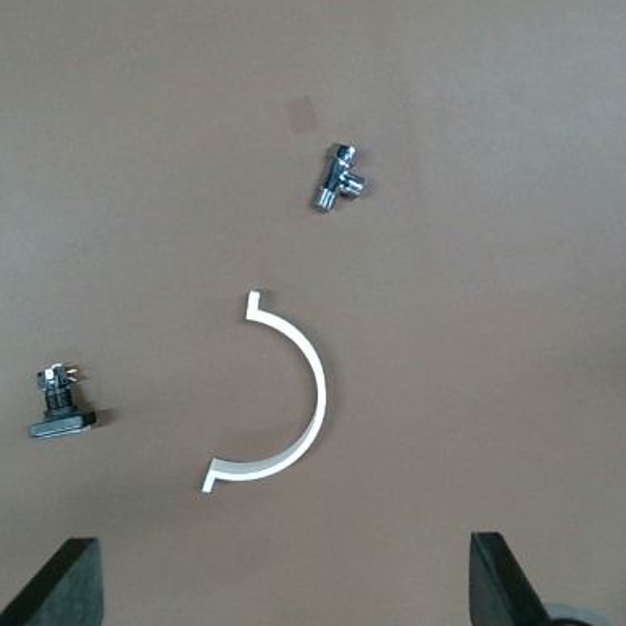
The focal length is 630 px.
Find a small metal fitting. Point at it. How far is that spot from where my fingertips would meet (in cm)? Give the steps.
Where the fingertips would meet: at (288, 549), depth ≈ 16.4 cm
Small metal fitting: at (342, 181), depth ≈ 56.0 cm
Ahead = object depth − fingertip depth = 56.0 − 16.4 = 39.6 cm
Right of the fingertips ≈ 2.4 cm
Down from the fingertips ≈ -18.0 cm
Distance = √(ahead² + right² + down²) = √(39.6² + 2.4² + (-18.0)²) = 43.6 cm
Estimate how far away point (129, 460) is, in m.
0.601
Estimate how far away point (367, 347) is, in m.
0.596
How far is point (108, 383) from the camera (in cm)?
59.1
